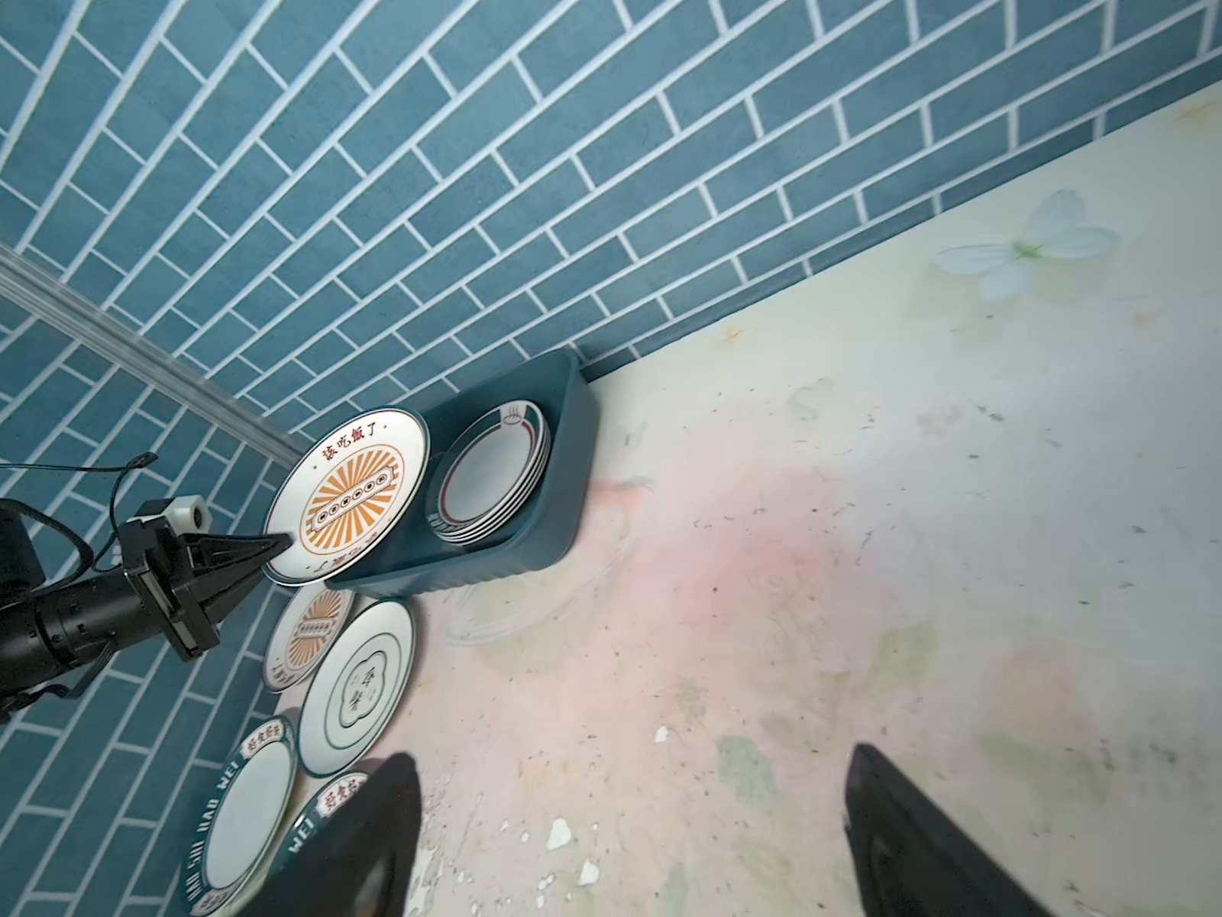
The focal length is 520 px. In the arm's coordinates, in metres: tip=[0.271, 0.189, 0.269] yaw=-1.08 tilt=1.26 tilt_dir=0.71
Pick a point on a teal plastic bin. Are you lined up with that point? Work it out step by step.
Teal plastic bin: at (560, 491)
Where the gripper would land if lowered vertically: (901, 896)
Error right in the image ≈ -0.198 m
Error up in the image ≈ 0.298 m
Image right, in the arm's axes = (cos(yaw), sin(yaw)) = (cos(-1.08), sin(-1.08)) = (0.471, -0.882)
Image up, in the arm's axes = (-sin(yaw), cos(yaw)) = (0.882, 0.471)
Move = error right × image right + error up × image up = -0.198 × (0.471, -0.882) + 0.298 × (0.882, 0.471) = (0.170, 0.315) m
Goal = tip + move = (0.271, 0.189) + (0.170, 0.315) = (0.441, 0.504) m
Length of the move = √(0.170² + 0.315²) = 0.358 m
Lined up (within 0.02 m)? 0.358 ≥ 0.02, so no
